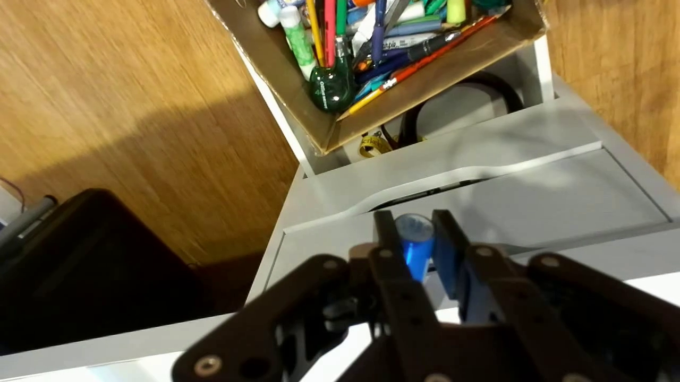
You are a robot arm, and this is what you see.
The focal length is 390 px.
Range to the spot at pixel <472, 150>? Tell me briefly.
16.3 inches.

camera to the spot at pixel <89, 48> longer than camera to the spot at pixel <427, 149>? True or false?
true

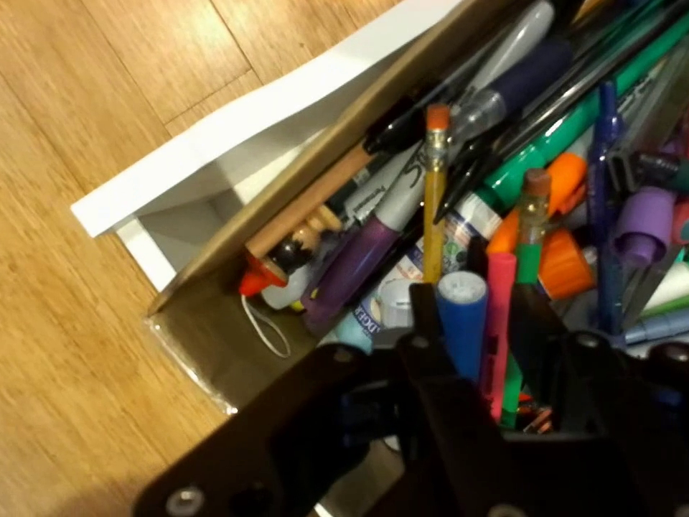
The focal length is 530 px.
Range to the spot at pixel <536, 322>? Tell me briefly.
5.5 inches.

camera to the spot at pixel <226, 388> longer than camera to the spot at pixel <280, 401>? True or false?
true

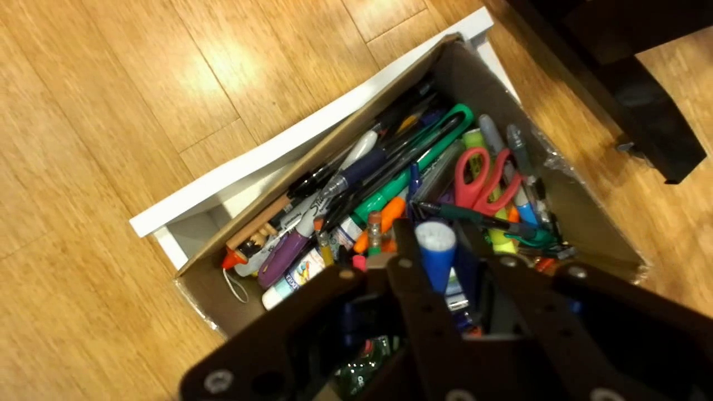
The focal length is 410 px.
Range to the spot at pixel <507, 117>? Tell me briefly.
10.7 inches.

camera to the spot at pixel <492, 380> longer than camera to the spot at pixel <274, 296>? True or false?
false

